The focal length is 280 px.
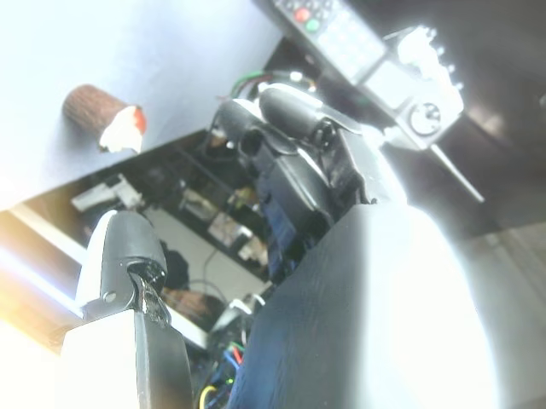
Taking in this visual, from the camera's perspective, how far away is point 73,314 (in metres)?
0.439

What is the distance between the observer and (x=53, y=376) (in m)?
0.376
